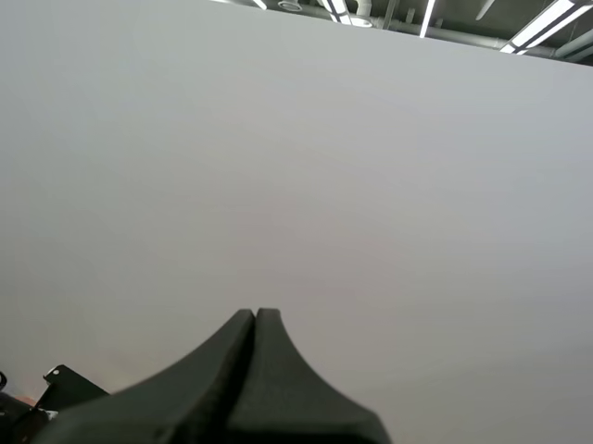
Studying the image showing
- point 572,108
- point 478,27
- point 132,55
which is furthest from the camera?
point 478,27

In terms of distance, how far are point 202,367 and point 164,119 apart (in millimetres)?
537

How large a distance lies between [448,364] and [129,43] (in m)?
0.659

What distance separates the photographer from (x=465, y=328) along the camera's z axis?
45.8 centimetres

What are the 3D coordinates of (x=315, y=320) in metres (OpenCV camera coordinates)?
(0.024, 0.136, 0.513)

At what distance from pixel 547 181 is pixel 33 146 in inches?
30.57

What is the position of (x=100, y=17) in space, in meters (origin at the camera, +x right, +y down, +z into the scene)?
(-0.311, -0.328, 0.558)

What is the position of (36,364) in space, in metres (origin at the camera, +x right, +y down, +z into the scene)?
(-0.527, 0.281, 0.714)

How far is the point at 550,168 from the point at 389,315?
0.268m

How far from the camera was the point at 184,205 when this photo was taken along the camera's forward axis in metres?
0.541

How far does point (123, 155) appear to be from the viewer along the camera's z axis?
1.853 ft

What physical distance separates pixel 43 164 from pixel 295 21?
47.9 centimetres

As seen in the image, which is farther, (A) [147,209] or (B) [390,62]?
(A) [147,209]

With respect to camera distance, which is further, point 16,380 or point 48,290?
point 16,380

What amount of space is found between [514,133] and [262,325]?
0.448 metres

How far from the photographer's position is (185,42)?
52.4 cm

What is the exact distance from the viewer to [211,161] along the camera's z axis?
52.6cm

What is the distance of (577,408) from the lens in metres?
0.436

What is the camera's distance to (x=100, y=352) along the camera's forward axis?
646mm

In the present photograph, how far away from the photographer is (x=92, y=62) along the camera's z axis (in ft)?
1.842

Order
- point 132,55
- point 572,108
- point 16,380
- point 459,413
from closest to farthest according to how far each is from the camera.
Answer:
point 572,108 → point 459,413 → point 132,55 → point 16,380

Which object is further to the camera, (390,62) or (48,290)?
(48,290)

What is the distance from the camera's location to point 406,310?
0.474 meters
